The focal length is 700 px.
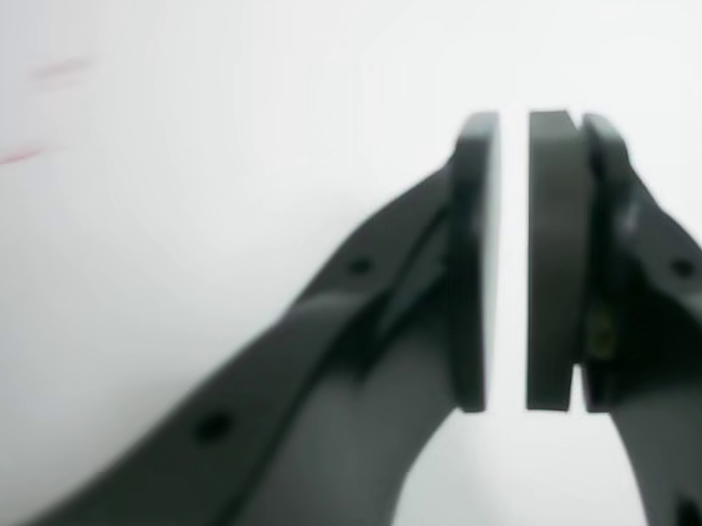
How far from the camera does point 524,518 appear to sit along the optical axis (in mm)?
162

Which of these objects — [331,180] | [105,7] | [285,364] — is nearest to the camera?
[285,364]

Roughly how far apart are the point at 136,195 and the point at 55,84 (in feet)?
0.254

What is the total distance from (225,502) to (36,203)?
0.792ft

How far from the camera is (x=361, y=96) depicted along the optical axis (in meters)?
0.233

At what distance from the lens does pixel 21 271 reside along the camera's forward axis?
0.266m

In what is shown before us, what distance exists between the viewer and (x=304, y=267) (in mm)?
216

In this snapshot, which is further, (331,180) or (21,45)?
(21,45)

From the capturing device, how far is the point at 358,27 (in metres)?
0.247

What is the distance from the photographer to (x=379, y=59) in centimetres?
23.7

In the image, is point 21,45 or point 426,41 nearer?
point 426,41

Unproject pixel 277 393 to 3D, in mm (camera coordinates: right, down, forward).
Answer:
(-6, 12, 70)

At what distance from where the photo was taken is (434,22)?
0.763 feet

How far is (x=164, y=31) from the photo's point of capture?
289 millimetres

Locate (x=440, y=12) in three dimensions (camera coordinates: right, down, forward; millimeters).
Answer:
(30, -86, 233)

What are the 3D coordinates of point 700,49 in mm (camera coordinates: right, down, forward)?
(101, -63, 184)

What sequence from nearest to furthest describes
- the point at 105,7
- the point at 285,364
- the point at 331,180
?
the point at 285,364, the point at 331,180, the point at 105,7

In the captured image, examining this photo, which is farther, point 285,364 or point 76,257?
point 76,257

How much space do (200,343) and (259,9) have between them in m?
0.129

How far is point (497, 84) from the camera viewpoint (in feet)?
0.692

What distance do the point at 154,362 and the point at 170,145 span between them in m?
0.078

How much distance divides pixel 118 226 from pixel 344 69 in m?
0.090

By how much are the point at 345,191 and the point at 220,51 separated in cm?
8.8
